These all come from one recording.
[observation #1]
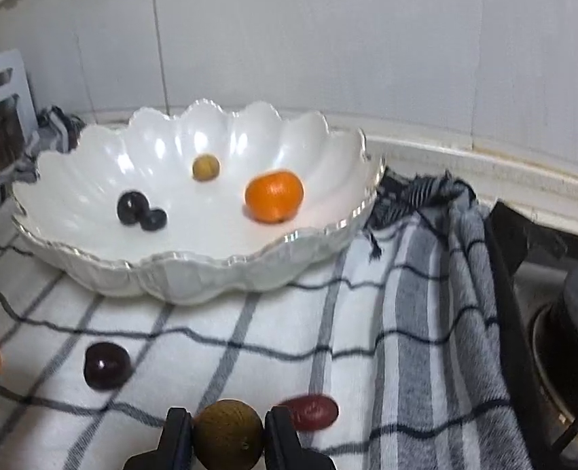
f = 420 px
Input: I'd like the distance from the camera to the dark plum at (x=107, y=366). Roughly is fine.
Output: I'd say 198 mm.
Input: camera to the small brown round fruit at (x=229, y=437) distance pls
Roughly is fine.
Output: It's roughly 104 mm from the lens.
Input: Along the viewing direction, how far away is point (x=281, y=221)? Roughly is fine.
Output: It's 335 mm away.
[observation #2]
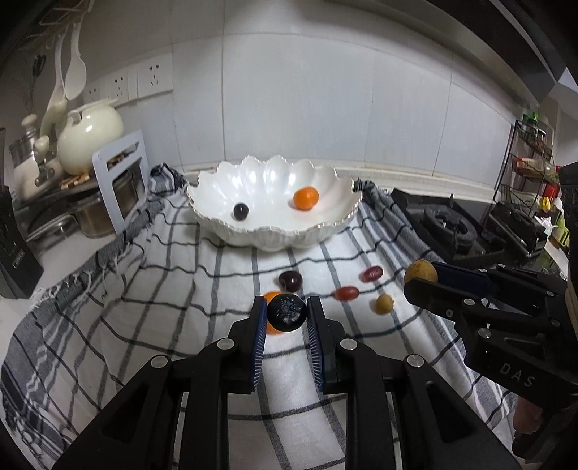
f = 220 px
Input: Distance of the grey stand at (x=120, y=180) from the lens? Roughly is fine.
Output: Estimated at 324 mm.
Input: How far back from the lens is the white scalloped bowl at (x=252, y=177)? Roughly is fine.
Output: I'd say 448 mm.
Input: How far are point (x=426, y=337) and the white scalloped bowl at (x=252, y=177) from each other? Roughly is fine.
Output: It's about 420 mm.
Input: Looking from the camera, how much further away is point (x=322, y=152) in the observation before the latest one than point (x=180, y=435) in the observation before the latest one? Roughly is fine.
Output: Depth difference is 288 mm.
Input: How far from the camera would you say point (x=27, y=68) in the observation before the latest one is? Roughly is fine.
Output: 452 mm or so.
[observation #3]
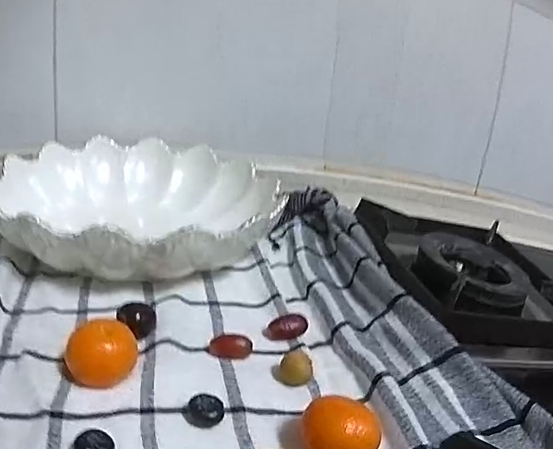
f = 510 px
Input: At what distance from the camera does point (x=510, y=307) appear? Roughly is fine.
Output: That's 432 mm.
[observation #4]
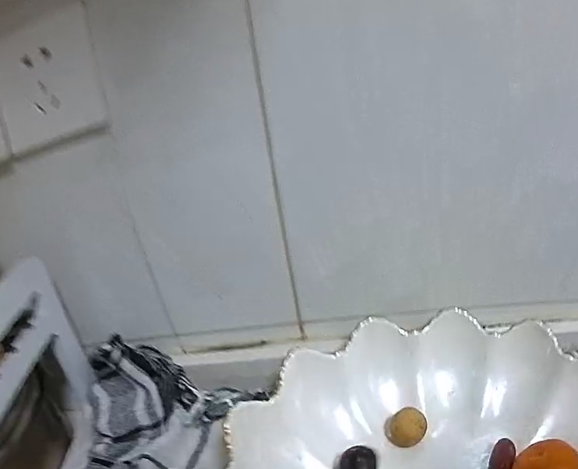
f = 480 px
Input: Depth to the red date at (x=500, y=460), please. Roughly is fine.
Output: Maybe 260 mm.
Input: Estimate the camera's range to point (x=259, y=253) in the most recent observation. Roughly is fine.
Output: 352 mm.
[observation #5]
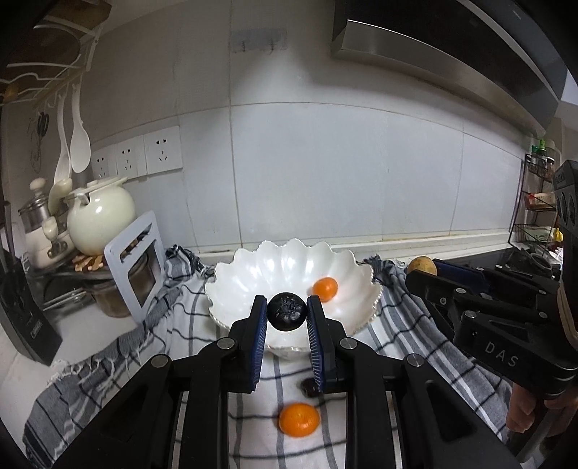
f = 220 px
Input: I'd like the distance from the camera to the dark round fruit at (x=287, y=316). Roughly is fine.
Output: Around 114 mm.
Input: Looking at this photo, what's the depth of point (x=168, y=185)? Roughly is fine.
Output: Depth: 417 mm.
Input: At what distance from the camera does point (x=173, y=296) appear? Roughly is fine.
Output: Roughly 386 mm.
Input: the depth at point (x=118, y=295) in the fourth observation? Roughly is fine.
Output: It's roughly 376 mm from the lens.
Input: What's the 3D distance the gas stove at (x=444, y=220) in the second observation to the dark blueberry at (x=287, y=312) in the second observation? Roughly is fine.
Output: Looks like 377 mm.
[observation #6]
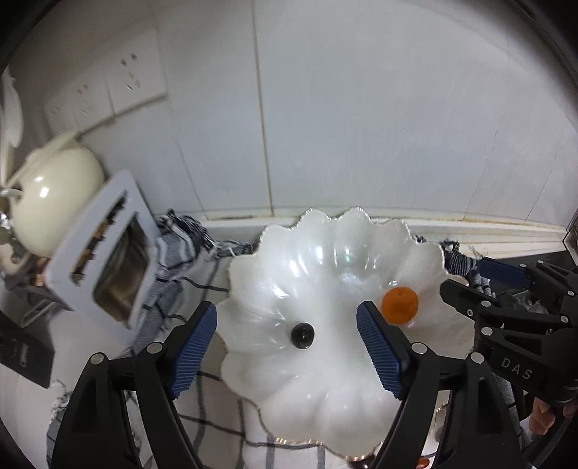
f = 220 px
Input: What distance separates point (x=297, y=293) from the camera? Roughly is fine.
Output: It's about 273 mm away.
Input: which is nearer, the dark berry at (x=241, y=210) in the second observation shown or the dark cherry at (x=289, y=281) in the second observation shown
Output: The dark cherry is closer.
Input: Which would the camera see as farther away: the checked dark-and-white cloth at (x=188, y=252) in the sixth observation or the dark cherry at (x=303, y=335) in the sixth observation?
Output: That's the checked dark-and-white cloth.
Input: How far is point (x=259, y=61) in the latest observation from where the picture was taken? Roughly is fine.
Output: I'd estimate 168 mm.
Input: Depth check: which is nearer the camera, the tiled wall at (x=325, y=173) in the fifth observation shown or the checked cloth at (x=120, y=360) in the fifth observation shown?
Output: The checked cloth is closer.
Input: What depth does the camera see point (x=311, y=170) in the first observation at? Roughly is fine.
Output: I'd estimate 388 mm.
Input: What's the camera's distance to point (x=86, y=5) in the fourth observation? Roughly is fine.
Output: I'd say 281 mm.
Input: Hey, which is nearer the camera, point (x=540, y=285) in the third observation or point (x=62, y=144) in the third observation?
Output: Point (x=540, y=285) in the third observation is closer to the camera.
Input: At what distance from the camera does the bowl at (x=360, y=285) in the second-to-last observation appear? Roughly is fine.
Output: The bowl at (x=360, y=285) in the second-to-last observation sits about 380 mm away.
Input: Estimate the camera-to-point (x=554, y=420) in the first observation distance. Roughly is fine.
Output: I'd estimate 185 mm.
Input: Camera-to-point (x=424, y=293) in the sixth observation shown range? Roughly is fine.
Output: 246 mm, roughly.
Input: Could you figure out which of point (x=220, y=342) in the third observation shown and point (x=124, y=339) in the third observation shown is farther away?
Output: Point (x=220, y=342) in the third observation shown is the farther one.
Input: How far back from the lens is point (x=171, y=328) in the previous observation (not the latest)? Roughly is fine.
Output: 323 mm, roughly.
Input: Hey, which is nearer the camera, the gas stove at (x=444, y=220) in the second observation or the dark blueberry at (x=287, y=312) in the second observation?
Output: The dark blueberry is closer.
